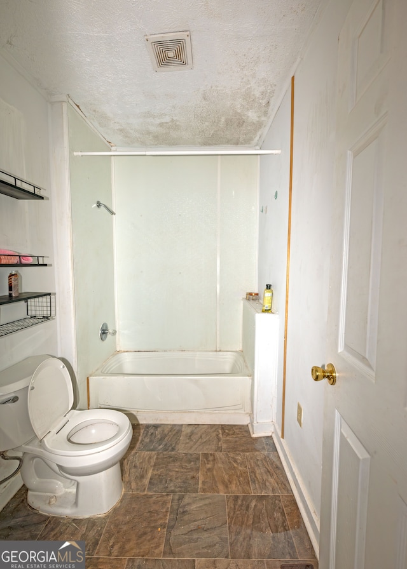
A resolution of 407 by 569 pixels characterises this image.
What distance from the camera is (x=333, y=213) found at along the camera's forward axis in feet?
2.91

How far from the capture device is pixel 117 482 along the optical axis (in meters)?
1.55

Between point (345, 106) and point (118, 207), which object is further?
point (118, 207)

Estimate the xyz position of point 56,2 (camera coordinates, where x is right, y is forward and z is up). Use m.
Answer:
(-0.65, 1.20, 1.25)

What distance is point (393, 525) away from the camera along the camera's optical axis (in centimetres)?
55

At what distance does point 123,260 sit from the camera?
287 centimetres

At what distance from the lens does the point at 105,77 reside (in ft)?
5.60

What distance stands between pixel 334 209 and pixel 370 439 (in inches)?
25.7

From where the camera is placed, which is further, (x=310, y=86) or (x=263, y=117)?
(x=263, y=117)

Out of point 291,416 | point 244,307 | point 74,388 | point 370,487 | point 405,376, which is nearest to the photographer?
point 405,376

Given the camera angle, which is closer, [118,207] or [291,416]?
[291,416]

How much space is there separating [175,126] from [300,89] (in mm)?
1169

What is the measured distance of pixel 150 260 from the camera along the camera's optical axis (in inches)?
113

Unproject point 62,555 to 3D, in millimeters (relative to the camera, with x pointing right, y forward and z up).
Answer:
(-651, 1247, -1250)

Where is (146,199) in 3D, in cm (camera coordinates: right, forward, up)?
(-59, 282, 88)

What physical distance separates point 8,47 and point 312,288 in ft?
6.74

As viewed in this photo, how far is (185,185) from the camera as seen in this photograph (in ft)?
9.20

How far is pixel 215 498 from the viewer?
1555 mm

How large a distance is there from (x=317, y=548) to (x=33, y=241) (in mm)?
2250

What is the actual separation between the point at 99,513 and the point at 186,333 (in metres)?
1.67

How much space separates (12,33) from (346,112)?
167 centimetres

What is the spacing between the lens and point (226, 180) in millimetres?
2795

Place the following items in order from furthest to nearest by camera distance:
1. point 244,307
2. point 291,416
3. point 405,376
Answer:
1. point 244,307
2. point 291,416
3. point 405,376
